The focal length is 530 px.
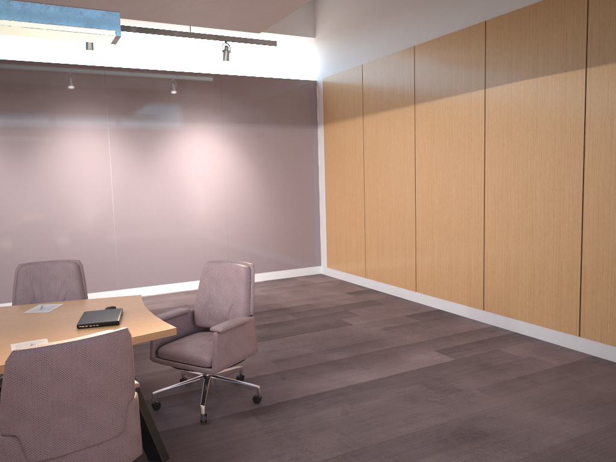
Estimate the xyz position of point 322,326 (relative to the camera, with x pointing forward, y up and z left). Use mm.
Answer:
(5589, -999, -148)

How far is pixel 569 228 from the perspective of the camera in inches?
181

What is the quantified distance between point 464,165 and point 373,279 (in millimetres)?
2271

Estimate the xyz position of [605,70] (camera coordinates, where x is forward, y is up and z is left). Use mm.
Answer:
(4217, 1267, -2352)

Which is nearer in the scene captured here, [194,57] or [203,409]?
[203,409]

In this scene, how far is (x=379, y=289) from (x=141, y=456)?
15.1ft

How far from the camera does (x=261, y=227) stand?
8040mm

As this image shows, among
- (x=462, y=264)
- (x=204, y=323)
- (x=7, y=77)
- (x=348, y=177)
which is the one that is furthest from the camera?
(x=348, y=177)

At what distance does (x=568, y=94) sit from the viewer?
14.8 ft

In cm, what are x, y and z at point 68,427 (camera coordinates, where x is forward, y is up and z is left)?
(215, -79, 97)

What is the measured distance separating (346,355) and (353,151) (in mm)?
3606

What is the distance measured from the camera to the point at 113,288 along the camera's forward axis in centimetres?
711

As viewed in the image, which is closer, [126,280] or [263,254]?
[126,280]

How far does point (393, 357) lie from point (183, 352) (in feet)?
6.19

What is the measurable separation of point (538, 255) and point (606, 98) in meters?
1.47

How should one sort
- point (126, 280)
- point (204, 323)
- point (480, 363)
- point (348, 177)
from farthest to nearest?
1. point (348, 177)
2. point (126, 280)
3. point (480, 363)
4. point (204, 323)

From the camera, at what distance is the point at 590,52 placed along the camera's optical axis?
14.2 feet

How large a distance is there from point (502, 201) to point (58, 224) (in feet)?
17.3

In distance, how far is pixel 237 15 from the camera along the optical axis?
503 cm

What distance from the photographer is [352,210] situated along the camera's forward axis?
7636 millimetres

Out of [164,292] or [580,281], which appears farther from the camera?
[164,292]

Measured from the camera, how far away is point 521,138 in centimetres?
497

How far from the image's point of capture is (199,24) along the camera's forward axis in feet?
17.4
